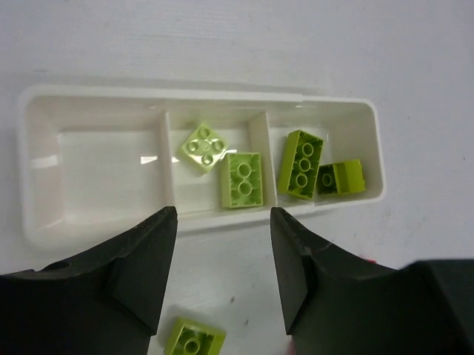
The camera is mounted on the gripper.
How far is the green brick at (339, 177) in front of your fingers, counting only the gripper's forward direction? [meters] 0.10 m
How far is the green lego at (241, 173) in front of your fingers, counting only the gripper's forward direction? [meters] 0.09 m
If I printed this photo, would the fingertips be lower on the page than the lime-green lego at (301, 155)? yes
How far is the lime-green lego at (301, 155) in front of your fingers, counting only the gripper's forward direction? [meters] 0.12 m
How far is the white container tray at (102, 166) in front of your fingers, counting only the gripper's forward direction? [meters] 0.08 m
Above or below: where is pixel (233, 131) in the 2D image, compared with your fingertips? above
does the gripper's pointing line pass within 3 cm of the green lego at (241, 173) no
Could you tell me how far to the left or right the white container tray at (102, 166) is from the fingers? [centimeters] left: 10 cm
